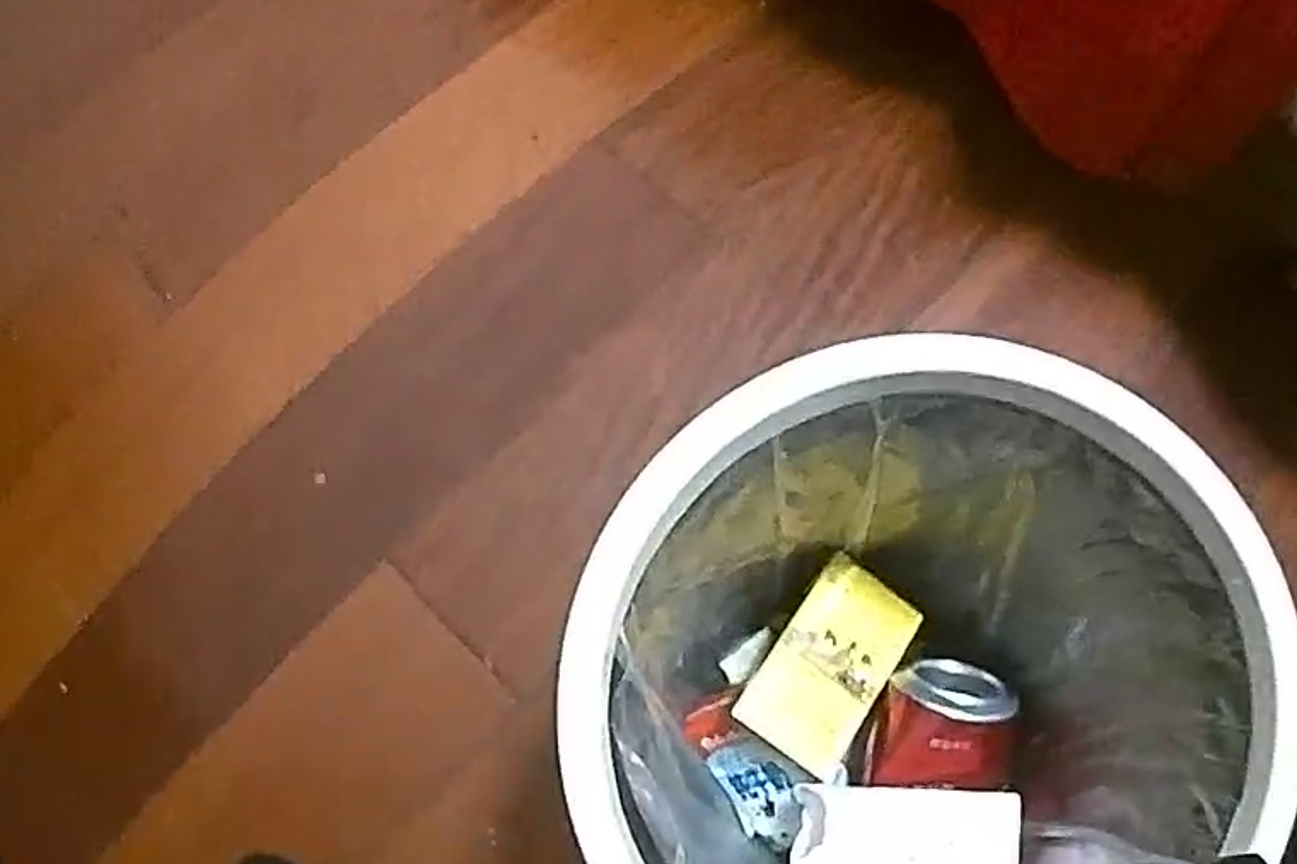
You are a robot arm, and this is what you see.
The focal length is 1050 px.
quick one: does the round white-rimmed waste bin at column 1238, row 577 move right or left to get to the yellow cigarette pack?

left

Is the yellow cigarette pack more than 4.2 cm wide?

yep

